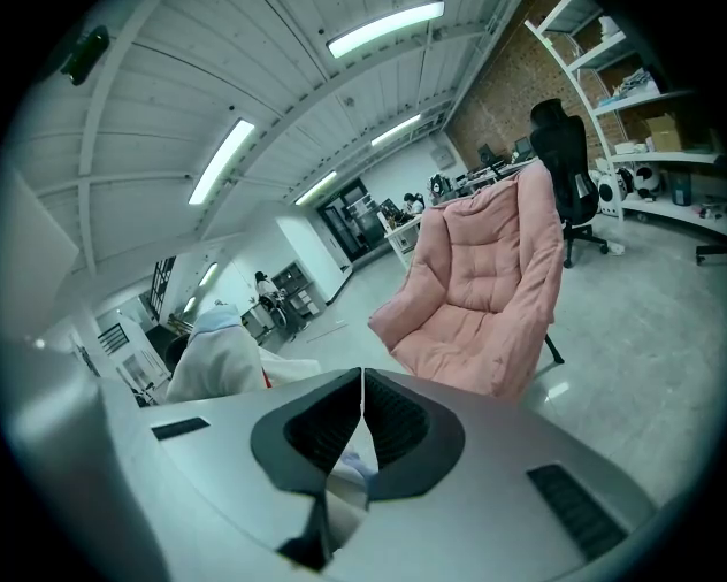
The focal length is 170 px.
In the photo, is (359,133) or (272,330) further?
(272,330)

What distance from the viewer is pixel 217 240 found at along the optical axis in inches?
126.39

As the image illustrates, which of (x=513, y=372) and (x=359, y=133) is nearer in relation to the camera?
(x=513, y=372)

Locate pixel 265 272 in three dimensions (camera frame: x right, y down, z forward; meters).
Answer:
(-2.468, -0.469, 4.036)

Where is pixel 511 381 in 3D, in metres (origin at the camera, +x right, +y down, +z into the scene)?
(0.289, 0.179, 0.259)

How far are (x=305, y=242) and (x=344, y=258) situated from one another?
1.56 metres

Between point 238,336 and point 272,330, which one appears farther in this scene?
point 272,330

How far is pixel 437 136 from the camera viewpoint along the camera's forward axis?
388.4 centimetres

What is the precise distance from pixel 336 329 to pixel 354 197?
13.343 feet

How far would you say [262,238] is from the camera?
3.76m

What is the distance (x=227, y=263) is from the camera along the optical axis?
13.724 ft

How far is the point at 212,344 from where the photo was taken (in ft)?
0.38

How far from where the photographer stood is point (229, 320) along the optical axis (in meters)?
0.14

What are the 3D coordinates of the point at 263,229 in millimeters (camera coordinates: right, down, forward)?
(-2358, -1448, 3679)

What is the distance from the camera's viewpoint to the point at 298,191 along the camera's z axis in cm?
390.8

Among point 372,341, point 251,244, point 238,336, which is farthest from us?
point 251,244

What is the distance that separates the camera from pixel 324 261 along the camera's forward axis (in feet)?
15.30

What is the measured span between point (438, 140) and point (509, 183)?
18.233 ft

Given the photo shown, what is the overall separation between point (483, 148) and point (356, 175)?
3.46 m

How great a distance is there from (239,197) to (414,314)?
377.1 centimetres

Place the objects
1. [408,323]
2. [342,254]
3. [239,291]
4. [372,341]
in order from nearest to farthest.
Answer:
[408,323]
[372,341]
[239,291]
[342,254]

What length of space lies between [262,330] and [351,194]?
4796mm

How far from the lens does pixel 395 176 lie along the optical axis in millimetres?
4528
